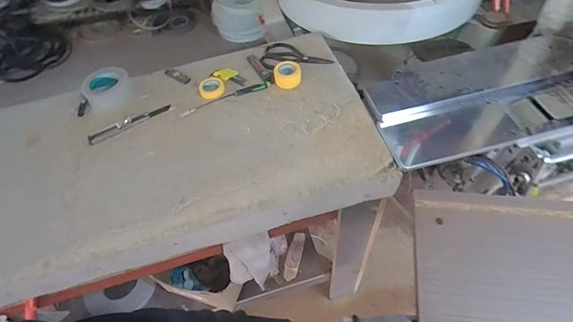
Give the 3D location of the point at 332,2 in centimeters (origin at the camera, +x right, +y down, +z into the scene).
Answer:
(14.5, -49.7, 106.0)

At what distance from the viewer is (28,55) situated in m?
2.012

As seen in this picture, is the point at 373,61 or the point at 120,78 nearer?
the point at 120,78

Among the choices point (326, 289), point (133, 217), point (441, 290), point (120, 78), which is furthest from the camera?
point (326, 289)

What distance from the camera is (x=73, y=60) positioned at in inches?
91.69

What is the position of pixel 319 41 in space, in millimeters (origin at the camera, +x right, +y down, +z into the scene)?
(91, -332, 939)

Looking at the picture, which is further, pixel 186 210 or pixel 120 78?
pixel 120 78

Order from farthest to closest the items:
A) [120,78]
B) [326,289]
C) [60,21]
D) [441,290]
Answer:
1. [60,21]
2. [326,289]
3. [120,78]
4. [441,290]

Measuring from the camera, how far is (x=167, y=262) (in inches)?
30.30

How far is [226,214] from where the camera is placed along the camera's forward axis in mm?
666

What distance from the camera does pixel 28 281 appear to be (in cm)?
61.2

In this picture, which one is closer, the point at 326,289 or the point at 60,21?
the point at 326,289

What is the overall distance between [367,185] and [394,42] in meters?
0.482

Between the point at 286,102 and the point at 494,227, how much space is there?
51.5cm

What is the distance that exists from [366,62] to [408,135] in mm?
1204

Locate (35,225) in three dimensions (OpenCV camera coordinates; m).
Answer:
(-0.513, 0.131, 0.694)

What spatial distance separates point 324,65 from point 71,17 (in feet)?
5.644

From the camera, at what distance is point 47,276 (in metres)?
0.617

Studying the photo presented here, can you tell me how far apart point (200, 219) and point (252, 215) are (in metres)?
0.102

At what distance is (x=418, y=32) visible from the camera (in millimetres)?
936

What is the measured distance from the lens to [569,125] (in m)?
0.763

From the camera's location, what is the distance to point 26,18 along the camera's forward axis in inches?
59.81

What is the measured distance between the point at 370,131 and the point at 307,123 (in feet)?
0.466
